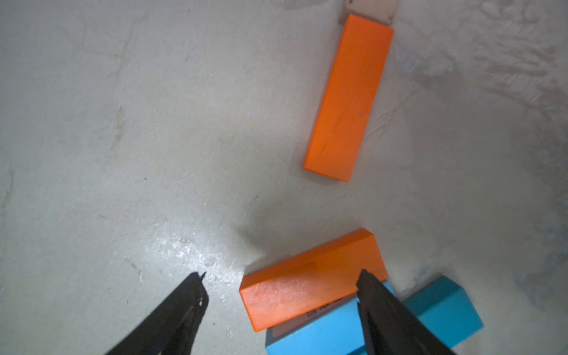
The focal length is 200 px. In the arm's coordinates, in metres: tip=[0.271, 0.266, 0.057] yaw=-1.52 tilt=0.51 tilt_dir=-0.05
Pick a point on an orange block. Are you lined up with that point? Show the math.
Orange block: at (312, 279)
Spot straight below the gripper: (279, 260)
Offset right in the image ≈ 0.021 m
Offset up in the image ≈ -0.008 m
Image right, in the arm's axes = (cos(yaw), sin(yaw)) = (cos(-1.52), sin(-1.52)) = (0.051, -0.999)
Image up, in the arm's axes = (-sin(yaw), cos(yaw)) = (0.999, 0.051)
Move = offset right × image right + offset up × image up = 0.021 × (0.051, -0.999) + (-0.008) × (0.999, 0.051) = (-0.007, -0.021) m
New position = tip + move = (0.271, 0.266) + (-0.007, -0.021) = (0.264, 0.245) m
Length of the move = √((-0.007)² + (-0.021)²) = 0.022 m
Lined up (within 0.02 m)? 0.022 ≥ 0.02, so no
